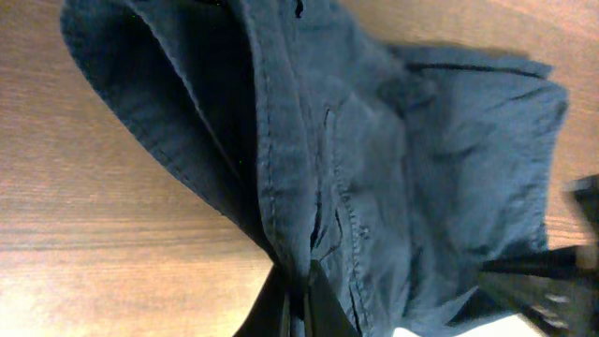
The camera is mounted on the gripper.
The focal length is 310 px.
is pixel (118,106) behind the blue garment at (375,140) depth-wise no
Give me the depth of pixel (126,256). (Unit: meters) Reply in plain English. Pixel (126,256) sits 0.226 m from the camera.
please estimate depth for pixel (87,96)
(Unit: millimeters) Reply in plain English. Pixel (87,96) is at a depth of 209 mm.
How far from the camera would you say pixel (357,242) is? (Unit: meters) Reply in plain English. Along the camera's viewing axis, pixel (357,242) is 0.285 m out.
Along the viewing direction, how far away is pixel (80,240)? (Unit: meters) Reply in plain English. The range from the camera to pixel (80,240) is 0.215 m.
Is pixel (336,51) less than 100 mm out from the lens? no
